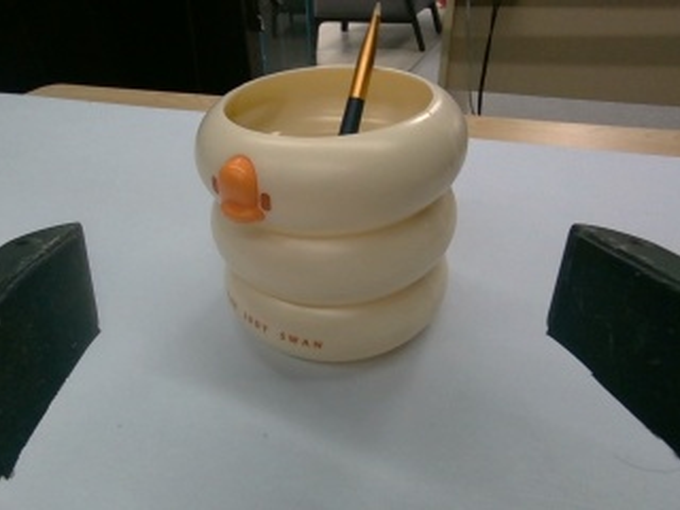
To fit around the holder, the fingers should spread 9.6 centimetres.
By my estimate, the small orange duck beak is 14.6 centimetres from the camera.
The holder lies at roughly 14.7 centimetres from the camera.
Taking depth into account, the holder seen at (330,213) and the small orange duck beak seen at (241,192) are 2.9 centimetres apart.
